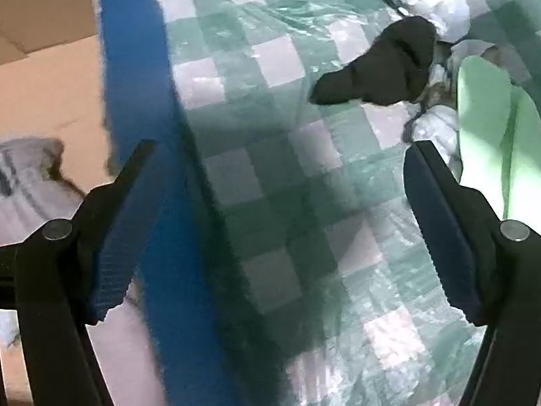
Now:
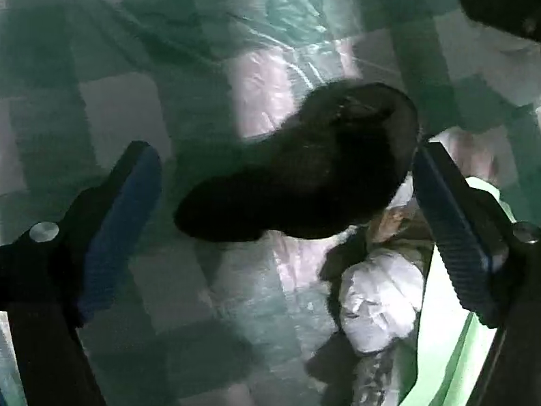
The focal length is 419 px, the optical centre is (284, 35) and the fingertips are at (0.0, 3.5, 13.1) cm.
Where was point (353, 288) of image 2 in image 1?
[418, 127]
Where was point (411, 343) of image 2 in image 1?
[457, 154]
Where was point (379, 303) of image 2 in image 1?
[433, 129]
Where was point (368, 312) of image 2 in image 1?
[427, 136]
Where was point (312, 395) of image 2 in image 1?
[411, 226]
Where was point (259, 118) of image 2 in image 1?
[350, 52]
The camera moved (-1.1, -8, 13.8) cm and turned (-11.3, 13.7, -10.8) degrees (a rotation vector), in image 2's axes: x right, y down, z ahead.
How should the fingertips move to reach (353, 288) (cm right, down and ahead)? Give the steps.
Match in image 1: (418, 127)
Lens distortion: too large to triangulate
Depth by eye ≈ 13.6 cm
Right of the camera ≈ 2.6 cm
Down from the camera ≈ 9.5 cm
From the fingertips = (right, down, depth) - fingertips = (2.6, 9.5, 13.6) - (0.0, 3.5, 13.1) = (2.6, 6.0, 0.5) cm
Is that point where the fingertips would close? no
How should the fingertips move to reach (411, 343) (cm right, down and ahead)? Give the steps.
Match in image 1: (457, 154)
Lens distortion: too large to triangulate
Depth by eye ≈ 12.3 cm
Right of the camera ≈ 4.9 cm
Down from the camera ≈ 11.8 cm
From the fingertips = (right, down, depth) - fingertips = (4.9, 11.8, 12.3) - (0.0, 3.5, 13.1) = (4.9, 8.3, -0.8) cm
Is that point where the fingertips would close? no
